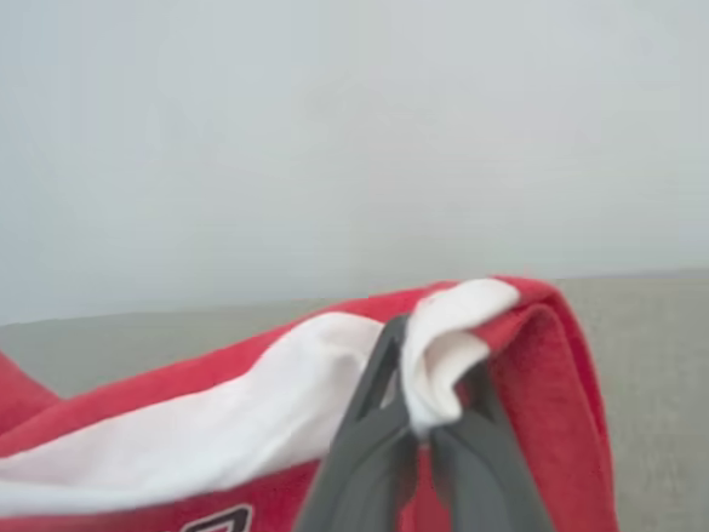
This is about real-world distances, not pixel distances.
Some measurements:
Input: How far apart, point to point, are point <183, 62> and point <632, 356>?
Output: 18.3 inches
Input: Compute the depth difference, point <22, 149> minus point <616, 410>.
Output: 16.4 inches
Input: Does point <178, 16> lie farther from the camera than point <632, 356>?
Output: yep
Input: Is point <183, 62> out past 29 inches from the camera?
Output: nope
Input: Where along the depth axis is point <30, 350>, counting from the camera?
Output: 20.1 inches
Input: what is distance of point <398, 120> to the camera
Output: 20.6 inches
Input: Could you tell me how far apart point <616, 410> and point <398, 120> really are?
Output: 13.2 inches
